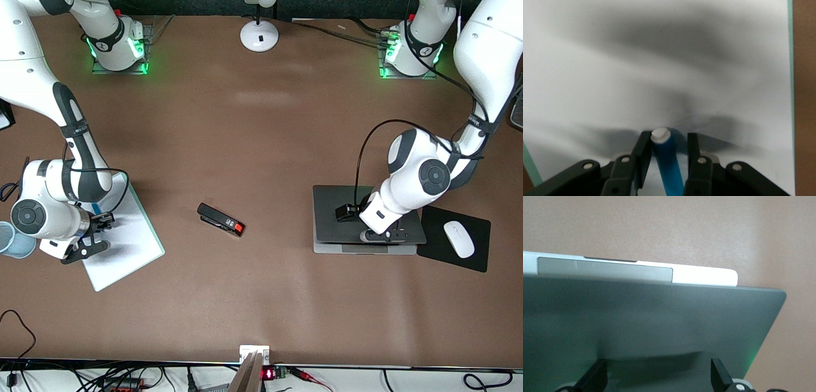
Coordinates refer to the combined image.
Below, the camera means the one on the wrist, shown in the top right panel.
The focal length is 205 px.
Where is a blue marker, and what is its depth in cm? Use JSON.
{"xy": [669, 165], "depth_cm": 15.3}
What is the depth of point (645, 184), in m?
0.172
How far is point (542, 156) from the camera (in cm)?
16.7
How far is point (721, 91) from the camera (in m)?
0.146
